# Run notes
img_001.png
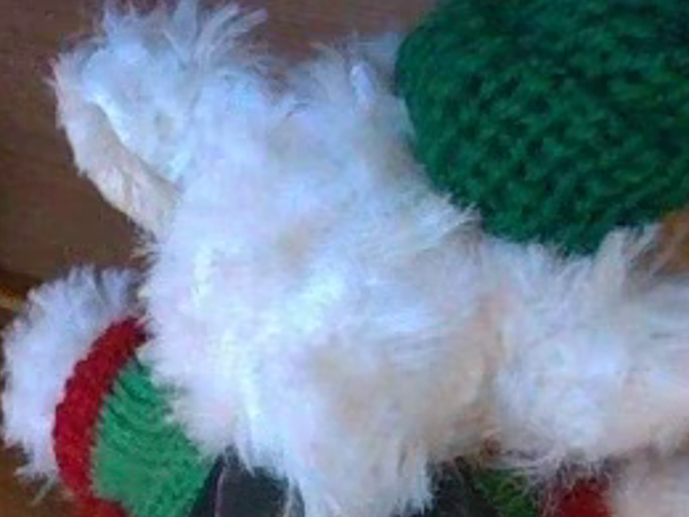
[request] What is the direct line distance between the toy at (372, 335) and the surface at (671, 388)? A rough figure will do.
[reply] About 3 cm
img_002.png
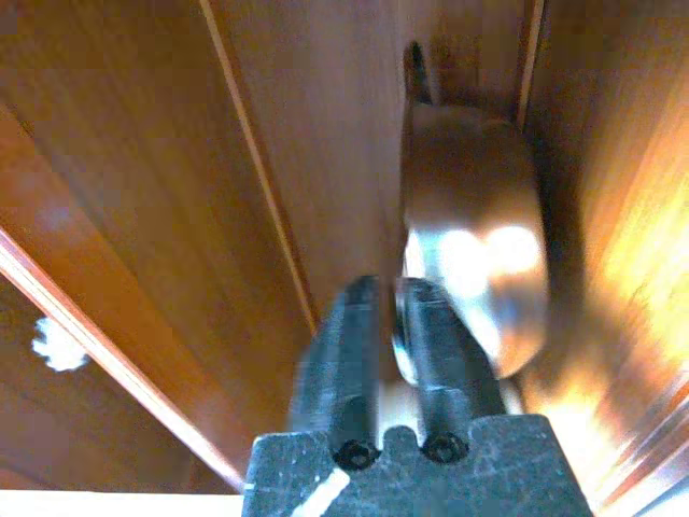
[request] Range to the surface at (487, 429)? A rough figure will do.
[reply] About 7 cm
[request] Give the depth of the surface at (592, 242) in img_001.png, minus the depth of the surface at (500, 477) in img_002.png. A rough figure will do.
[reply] 4 cm
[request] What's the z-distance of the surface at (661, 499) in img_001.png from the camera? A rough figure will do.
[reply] About 11 cm
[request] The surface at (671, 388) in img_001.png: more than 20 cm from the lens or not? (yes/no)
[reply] No
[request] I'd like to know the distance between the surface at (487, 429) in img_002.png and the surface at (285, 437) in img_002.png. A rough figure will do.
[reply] About 3 cm
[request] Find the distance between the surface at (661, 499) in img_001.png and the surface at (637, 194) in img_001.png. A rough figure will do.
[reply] About 3 cm
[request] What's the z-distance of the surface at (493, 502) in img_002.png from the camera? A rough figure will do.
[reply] About 6 cm
